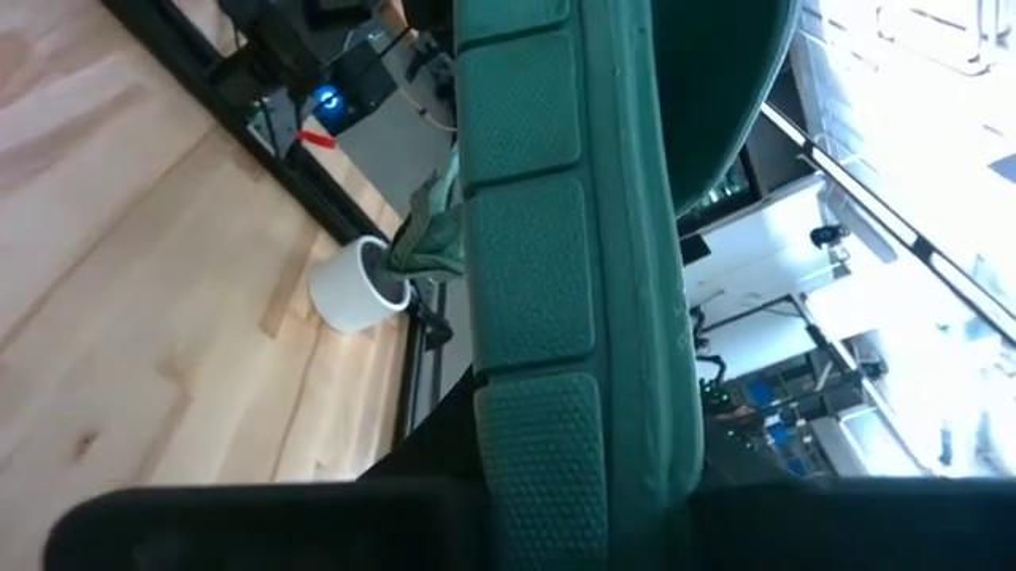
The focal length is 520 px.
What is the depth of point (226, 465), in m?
0.405
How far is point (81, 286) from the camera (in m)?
0.366
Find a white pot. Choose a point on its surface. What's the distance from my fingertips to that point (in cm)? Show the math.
Where the fingertips would meet: pixel (555, 369), depth ≈ 10.9 cm
White pot: pixel (354, 303), depth ≈ 57.6 cm
Ahead = object depth − fingertip depth = 57.6 − 10.9 = 46.7 cm
Right of the fingertips ≈ -17.8 cm
Down from the fingertips ≈ 0.7 cm
Distance = √(ahead² + right² + down²) = √(46.7² + (-17.8)² + 0.7²) = 50.0 cm
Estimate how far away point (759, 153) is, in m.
5.251
